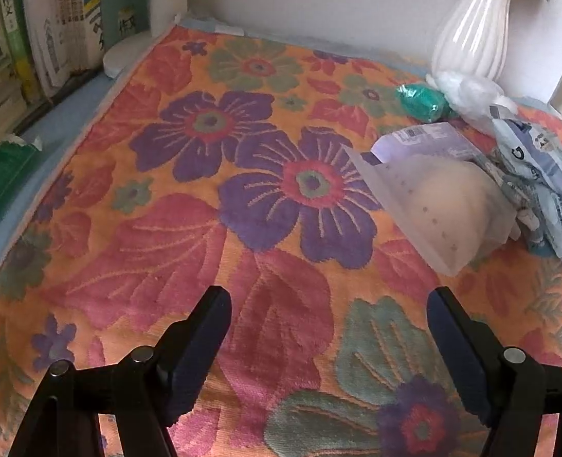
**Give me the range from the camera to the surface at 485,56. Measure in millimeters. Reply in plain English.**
In this image, the depth of the surface at 485,56 is roughly 234 mm.

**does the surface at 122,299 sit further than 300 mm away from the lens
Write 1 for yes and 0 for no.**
0

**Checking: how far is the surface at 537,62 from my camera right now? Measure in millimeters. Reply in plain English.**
The surface at 537,62 has a depth from the camera of 317 mm.

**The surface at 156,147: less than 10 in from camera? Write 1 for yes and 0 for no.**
1

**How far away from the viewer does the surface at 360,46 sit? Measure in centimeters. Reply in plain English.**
Looking through the camera, the surface at 360,46 is about 35.6 cm away.

